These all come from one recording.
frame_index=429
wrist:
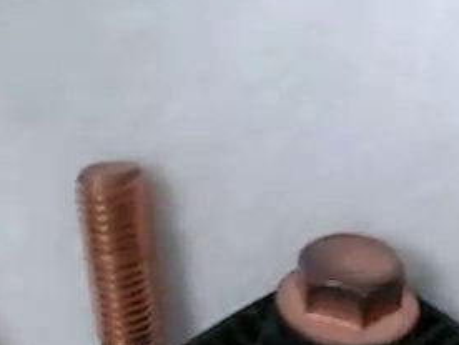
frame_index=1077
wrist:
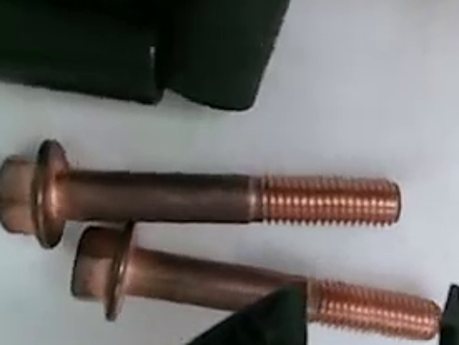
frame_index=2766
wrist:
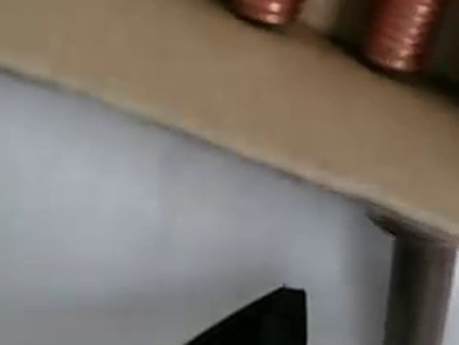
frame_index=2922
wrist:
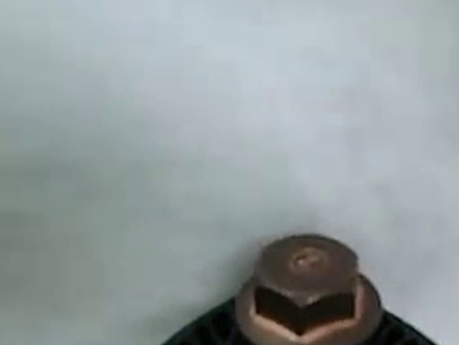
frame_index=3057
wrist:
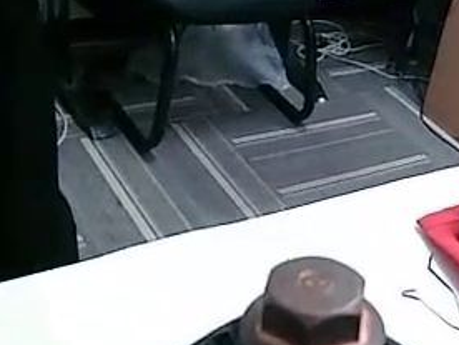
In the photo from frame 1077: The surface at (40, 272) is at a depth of 6.7 inches.
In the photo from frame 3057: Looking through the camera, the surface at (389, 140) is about 93.8 inches away.
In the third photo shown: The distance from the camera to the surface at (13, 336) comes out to 5.7 inches.
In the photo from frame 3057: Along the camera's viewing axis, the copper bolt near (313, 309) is 4.3 inches out.
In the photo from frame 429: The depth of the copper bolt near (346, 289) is 4.2 inches.
